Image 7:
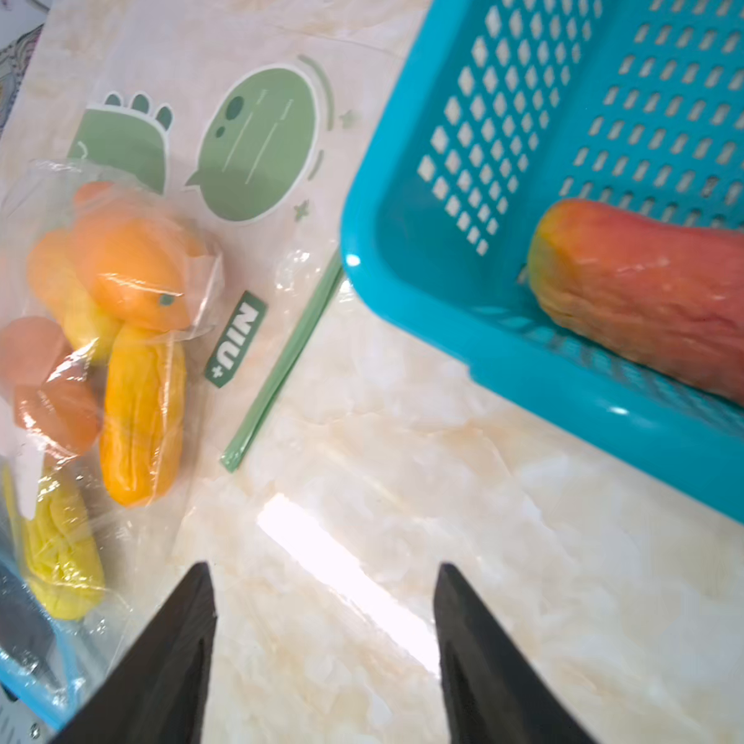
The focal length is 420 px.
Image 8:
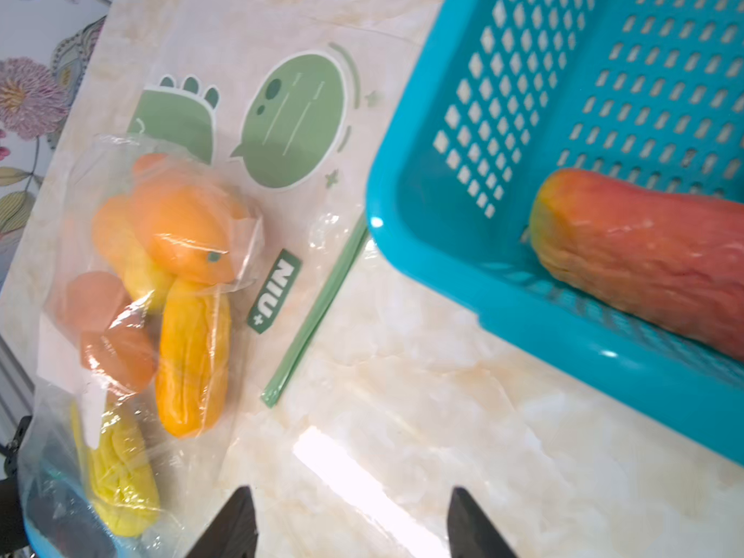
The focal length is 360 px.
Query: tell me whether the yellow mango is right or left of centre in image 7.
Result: left
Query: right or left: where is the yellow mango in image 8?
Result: left
